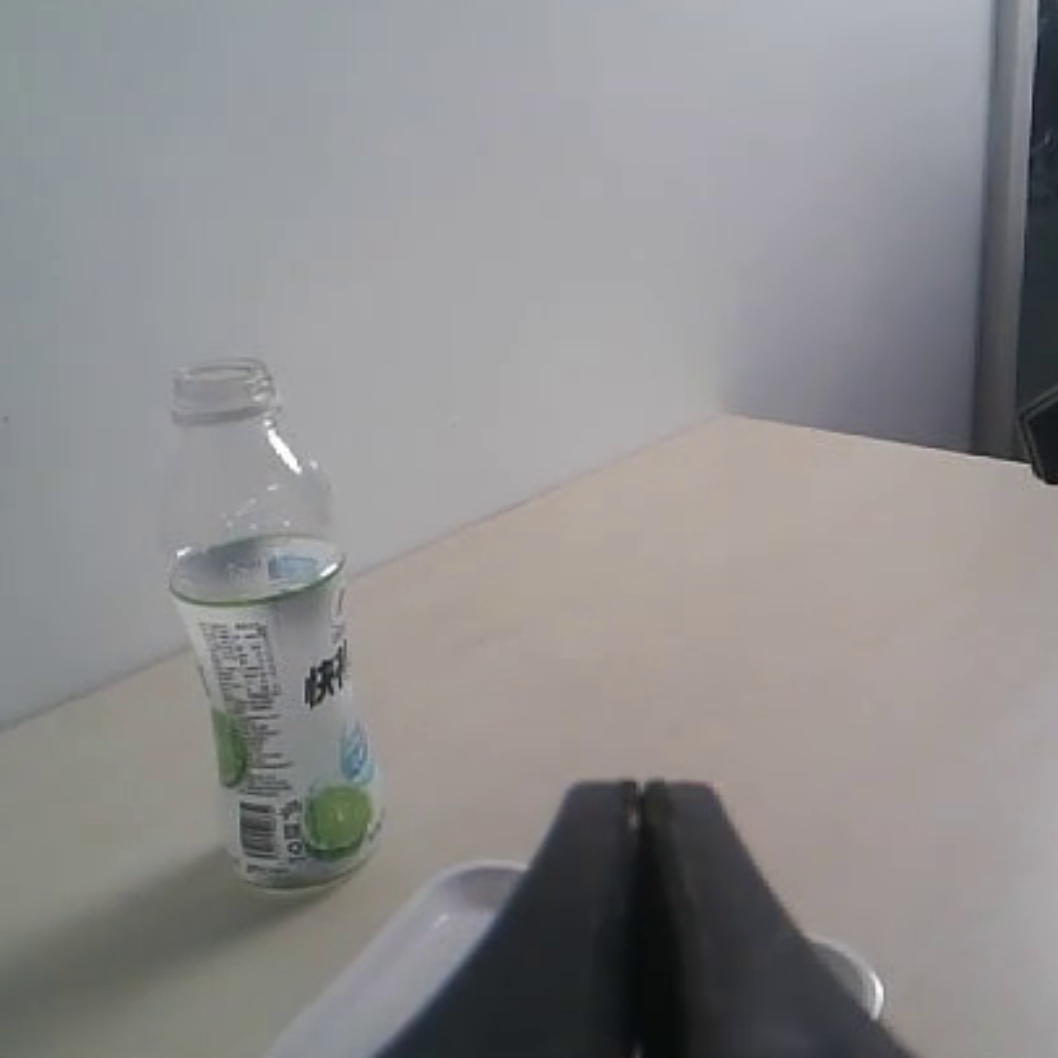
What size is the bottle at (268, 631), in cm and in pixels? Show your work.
Actual size ≈ 22.4 cm
Opposite edges: (215, 364), (319, 885)
Apparent size = √((319 - 215)² + (885 - 364)²) = 531 px
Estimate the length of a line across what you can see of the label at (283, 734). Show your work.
Actual size ≈ 5.9 cm
Opposite edges: (216, 746), (359, 722)
Apparent size = √((359 - 216)² + (746 - 722)²) = 145 px
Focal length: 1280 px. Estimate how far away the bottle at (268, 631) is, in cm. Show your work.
Distance = focal length · actual size / apparent size = 1280 · 22.4 / 531 = 54.0 cm
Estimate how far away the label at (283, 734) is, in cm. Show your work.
Distance = focal length · actual size / apparent size = 1280 · 5.9 / 145 = 52.1 cm
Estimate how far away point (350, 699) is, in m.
0.556
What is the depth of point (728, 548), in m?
0.891
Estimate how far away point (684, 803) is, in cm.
11.1
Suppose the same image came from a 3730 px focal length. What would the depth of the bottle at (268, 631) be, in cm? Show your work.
Distance = focal length · actual size / apparent size = 3730 · 22.4 / 531 = 157.3 cm
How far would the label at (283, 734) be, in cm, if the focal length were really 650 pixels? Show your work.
Distance = focal length · actual size / apparent size = 650 · 5.9 / 145 = 26.4 cm
